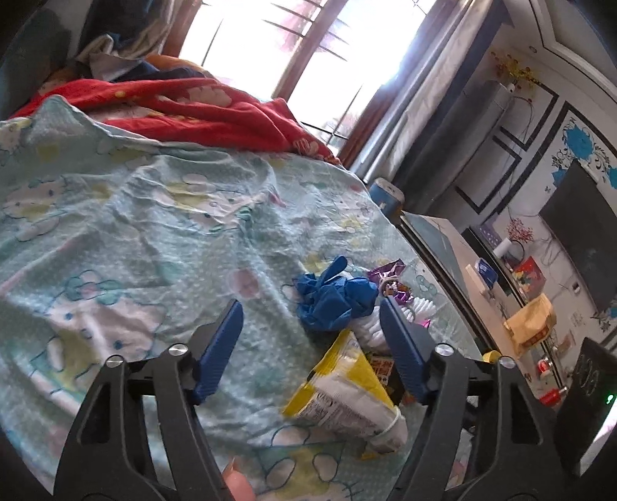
Can you tell how far the spot at pixel (x=148, y=402) is from the camera? Roughly is fine. 0.09 m
Can you tell how far the spot at pixel (x=328, y=321) is from the camera? Roughly is fine. 0.17 m
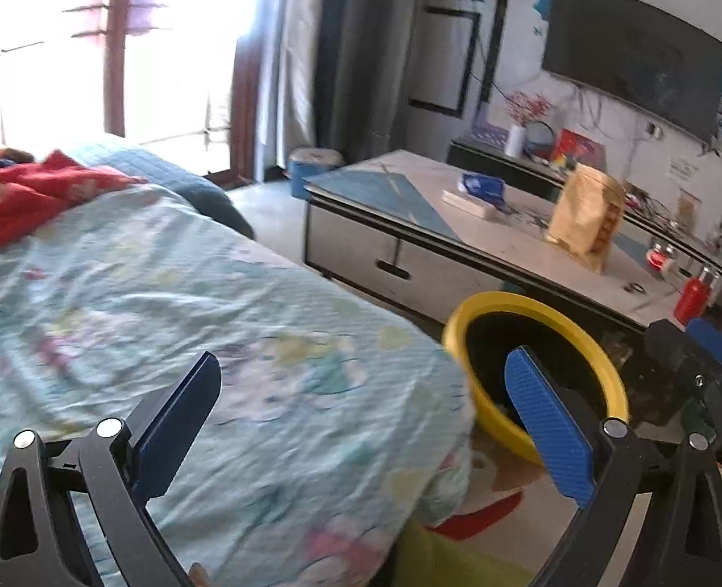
Can you tell how far the spot at pixel (x=152, y=437) is from the camera? Roughly is fine. 0.06 m
Can you tell how far the spot at pixel (x=637, y=212) is from the camera? Roughly is fine. 1.50 m
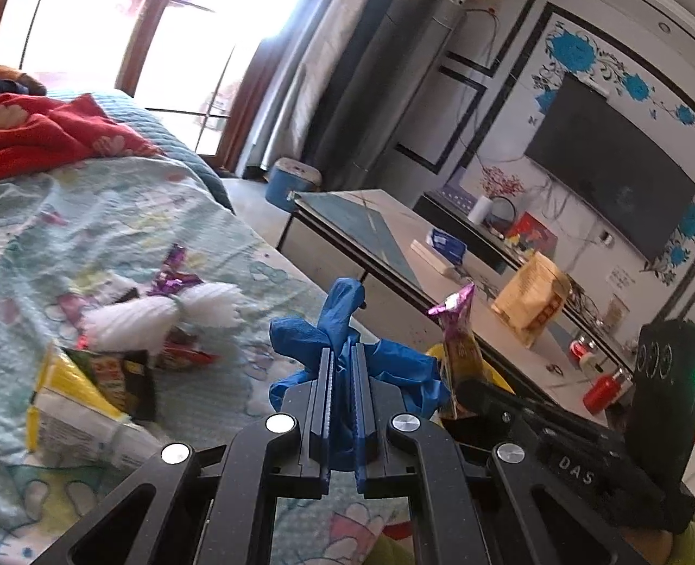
Can you tell how far the spot at pixel (x=497, y=193) is from the camera? Roughly is fine. 2.13 m
Can you tell how far the spot at pixel (x=379, y=461) is from the camera? Roughly is fine. 0.07 m
